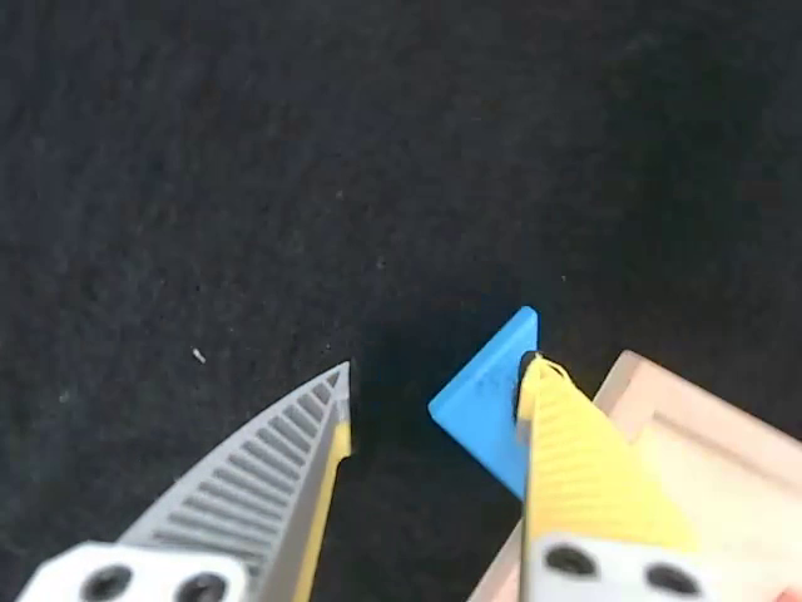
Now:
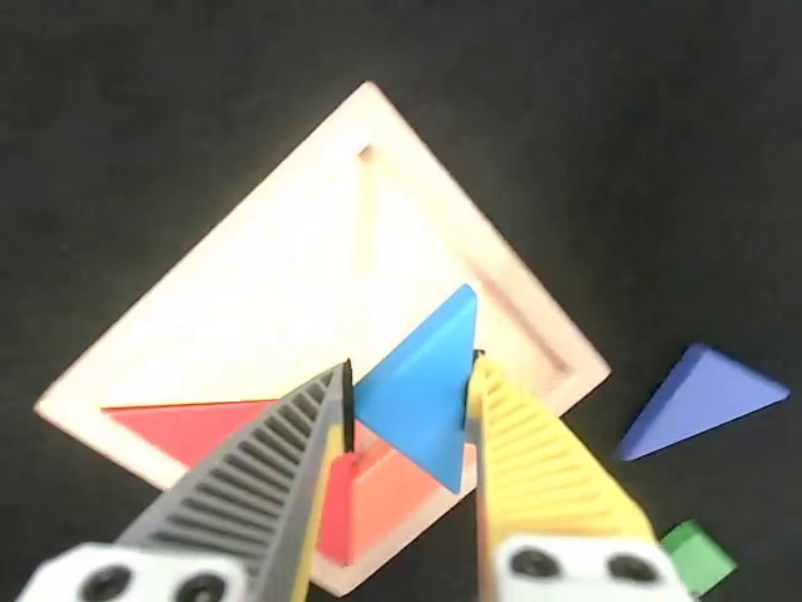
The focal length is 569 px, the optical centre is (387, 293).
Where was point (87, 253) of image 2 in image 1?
[420, 563]
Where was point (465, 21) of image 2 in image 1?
[732, 220]
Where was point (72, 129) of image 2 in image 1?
[388, 455]
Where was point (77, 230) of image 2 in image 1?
[408, 544]
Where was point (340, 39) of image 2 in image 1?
[614, 285]
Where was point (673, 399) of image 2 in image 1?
out of view
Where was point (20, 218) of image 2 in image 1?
[357, 550]
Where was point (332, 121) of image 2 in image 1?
[627, 363]
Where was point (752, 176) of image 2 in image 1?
out of view
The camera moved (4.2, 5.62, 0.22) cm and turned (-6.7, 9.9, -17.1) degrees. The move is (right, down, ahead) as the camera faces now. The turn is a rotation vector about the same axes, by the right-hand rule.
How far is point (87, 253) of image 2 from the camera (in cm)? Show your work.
Match in image 1: (420, 563)
Lens distortion: small
With the camera's turn undone = (420, 563) rotated by (6.7, -9.9, 17.1) degrees = (254, 473)
Shift in y = 473 − 253 = 220 px
Pixels from centre = 473 − 293 = 180 px
Depth = (focal length × move down − pixels from centre × move ahead) / shift = (569 × 5.62 − 180 × 0.22) / 220 = (3197.78 − 39.6) / 220 = 3158.18 / 220 = 14.4 cm
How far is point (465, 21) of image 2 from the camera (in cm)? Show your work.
Match in image 1: (732, 220)
Lens distortion: small
With the camera's turn undone = (732, 220) rotated by (6.7, -9.9, 17.1) degrees = (628, 245)
Shift in y = 245 − 21 = 224 px
Pixels from centre = 245 − 293 = -48 px
Depth = (focal length × move down − pixels from centre × move ahead) / shift = (569 × 5.62 − (-48) × 0.22) / 224 = (3197.78 − (-10.56)) / 224 = 3208.34 / 224 = 14.3 cm
